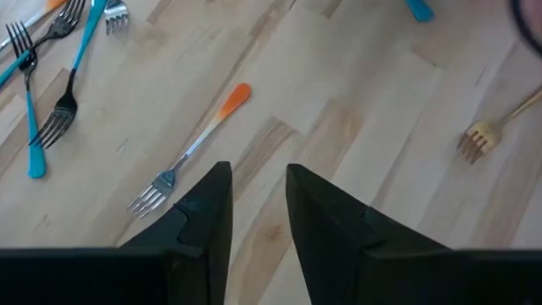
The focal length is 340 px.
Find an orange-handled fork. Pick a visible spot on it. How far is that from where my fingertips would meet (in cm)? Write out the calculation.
Where the fingertips would meet: at (260, 177), depth ≈ 11.0 cm
Orange-handled fork: at (156, 194), depth ≈ 34.2 cm
Forward = object depth - fingertip depth = 34.2 - 11.0 = 23.2 cm
Right of the fingertips ≈ -8.2 cm
Down from the fingertips ≈ 5.7 cm
Straight-line distance = √(forward² + right² + down²) = √(23.2² + (-8.2)² + 5.7²) = 25.3 cm
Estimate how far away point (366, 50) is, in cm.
36.9
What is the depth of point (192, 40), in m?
0.382
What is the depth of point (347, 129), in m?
0.350
